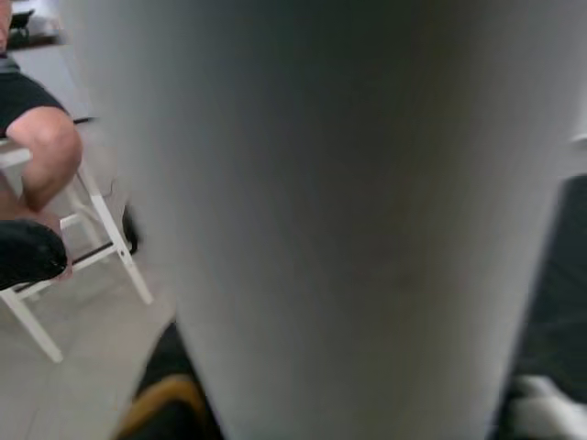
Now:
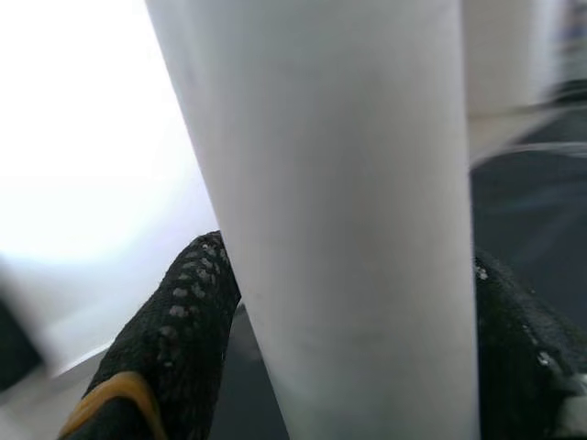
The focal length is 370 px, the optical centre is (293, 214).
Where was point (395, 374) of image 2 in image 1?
out of view
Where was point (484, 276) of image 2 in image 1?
on the gripper
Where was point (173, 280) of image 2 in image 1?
on the gripper
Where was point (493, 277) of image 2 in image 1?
on the gripper
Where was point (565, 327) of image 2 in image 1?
on the gripper
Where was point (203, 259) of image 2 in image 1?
on the gripper
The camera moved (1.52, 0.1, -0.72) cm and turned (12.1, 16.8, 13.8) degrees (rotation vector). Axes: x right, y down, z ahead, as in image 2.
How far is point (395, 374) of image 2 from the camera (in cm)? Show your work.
Same point in image 1: out of view, so can't triangulate
Depth ≈ 5.5 cm
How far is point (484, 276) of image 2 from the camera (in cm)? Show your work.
Same point in image 1: it moves with the camera, so can't triangulate
Depth ≈ 6.5 cm
